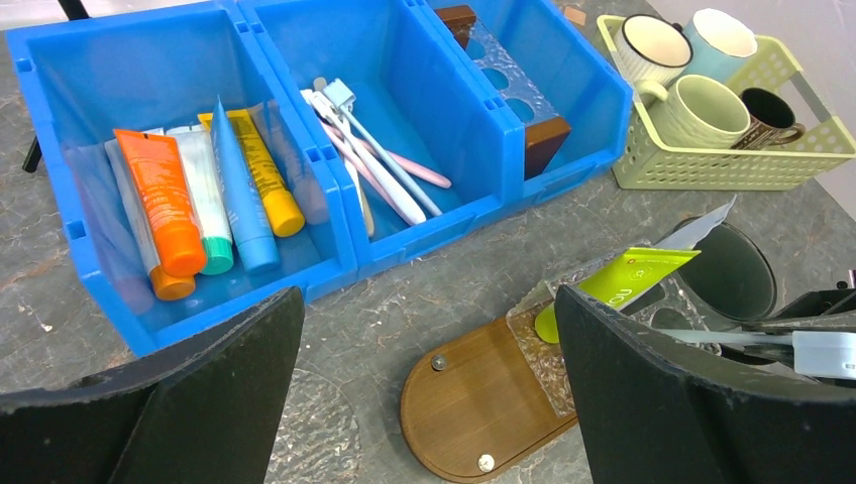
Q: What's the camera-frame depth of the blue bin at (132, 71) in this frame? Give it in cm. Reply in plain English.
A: The blue bin at (132, 71) lies at roughly 34.1 cm from the camera.
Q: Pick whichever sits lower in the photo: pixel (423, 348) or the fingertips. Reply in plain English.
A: In the photo, pixel (423, 348) appears lower than the fingertips.
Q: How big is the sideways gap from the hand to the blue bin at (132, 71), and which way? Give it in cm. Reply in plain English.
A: Seen from the wrist camera, the blue bin at (132, 71) is offset from the fingertips by 23.5 cm to the left.
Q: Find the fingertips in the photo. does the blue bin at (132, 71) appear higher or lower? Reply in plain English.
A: The blue bin at (132, 71) is higher in the photo.
